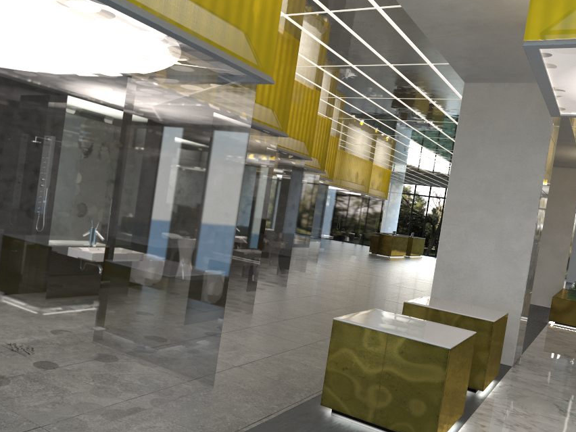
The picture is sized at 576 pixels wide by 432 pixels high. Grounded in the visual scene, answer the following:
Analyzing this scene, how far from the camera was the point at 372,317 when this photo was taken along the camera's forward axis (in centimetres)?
760

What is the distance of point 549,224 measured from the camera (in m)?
24.7

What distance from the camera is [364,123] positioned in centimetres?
2260

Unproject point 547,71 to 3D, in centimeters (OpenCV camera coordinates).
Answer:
(264, -150, 667)

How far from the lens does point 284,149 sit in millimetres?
16007

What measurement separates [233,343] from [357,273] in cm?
1668

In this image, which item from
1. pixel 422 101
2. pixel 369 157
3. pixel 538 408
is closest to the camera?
pixel 538 408

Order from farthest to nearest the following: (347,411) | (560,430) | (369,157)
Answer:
1. (369,157)
2. (560,430)
3. (347,411)

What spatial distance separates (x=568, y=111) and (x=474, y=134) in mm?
3906

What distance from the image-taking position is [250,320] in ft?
38.8

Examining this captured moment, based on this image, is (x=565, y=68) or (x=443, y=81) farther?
(x=443, y=81)

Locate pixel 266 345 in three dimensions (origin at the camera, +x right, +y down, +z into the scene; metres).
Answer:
(-0.40, 2.20, 9.95)

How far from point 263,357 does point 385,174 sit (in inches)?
1283

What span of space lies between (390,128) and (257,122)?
1262 cm

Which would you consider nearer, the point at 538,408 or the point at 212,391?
the point at 212,391

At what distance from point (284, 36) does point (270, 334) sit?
594cm

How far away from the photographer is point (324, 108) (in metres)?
20.3

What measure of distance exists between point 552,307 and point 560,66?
47.6 feet

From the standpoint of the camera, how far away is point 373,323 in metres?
7.17

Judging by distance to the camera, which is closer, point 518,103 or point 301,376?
point 301,376

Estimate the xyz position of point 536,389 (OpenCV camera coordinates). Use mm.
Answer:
(3935, 2833, 10419)

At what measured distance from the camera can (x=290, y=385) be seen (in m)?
7.96

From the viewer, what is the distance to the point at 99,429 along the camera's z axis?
17.3ft
